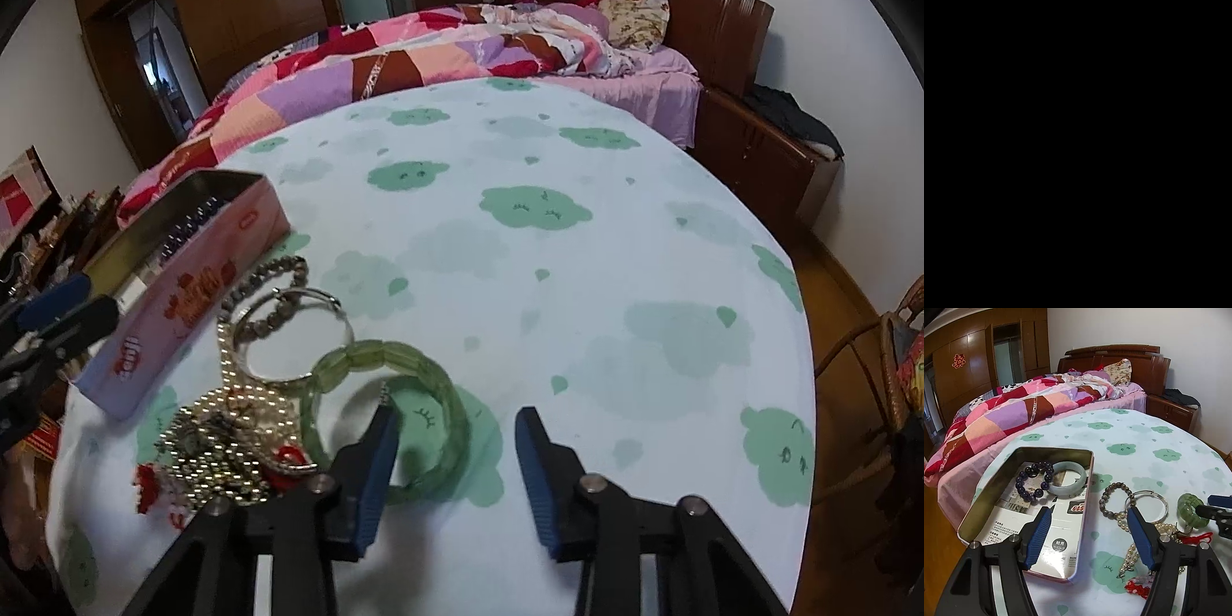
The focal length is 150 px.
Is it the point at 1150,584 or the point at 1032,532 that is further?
the point at 1150,584

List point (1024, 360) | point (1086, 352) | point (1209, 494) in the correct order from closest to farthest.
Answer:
point (1209, 494) < point (1086, 352) < point (1024, 360)

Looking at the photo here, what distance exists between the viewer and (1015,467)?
263 mm

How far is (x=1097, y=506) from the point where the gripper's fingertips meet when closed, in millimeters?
80

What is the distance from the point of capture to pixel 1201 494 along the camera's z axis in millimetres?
186

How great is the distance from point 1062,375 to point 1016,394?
0.716 metres

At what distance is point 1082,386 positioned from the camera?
3.770 feet

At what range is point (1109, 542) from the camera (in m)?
0.157

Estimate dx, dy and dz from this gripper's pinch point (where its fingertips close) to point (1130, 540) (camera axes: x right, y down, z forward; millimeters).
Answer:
(55, 55, 27)

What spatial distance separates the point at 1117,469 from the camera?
26.1cm

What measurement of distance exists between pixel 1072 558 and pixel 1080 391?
1.166 metres

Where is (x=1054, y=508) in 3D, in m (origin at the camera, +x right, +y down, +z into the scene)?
(-0.034, 0.067, 0.202)

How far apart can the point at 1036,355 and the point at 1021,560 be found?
11.745 feet

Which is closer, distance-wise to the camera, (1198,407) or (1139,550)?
(1139,550)

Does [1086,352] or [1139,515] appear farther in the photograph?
[1086,352]

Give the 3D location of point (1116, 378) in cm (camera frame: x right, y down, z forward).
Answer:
(40.3, -91.7, 135.5)

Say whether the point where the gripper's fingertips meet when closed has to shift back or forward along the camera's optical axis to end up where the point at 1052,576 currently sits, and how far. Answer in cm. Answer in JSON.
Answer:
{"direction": "back", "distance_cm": 3.6}

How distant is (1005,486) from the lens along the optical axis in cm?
23.4

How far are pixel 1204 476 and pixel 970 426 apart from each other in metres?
1.041

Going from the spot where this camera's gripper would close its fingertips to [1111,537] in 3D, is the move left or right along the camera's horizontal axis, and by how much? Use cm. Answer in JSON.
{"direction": "right", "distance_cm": 3.2}

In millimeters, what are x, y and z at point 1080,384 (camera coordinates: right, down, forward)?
(16, -704, 1193)

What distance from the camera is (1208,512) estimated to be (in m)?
0.125

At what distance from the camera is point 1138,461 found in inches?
10.82

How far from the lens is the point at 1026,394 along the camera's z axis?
0.991m

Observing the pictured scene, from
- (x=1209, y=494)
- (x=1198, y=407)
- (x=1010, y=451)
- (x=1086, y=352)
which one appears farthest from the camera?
(x=1086, y=352)

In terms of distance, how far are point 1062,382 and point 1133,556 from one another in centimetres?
147.2

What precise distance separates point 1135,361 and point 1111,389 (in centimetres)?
67.6
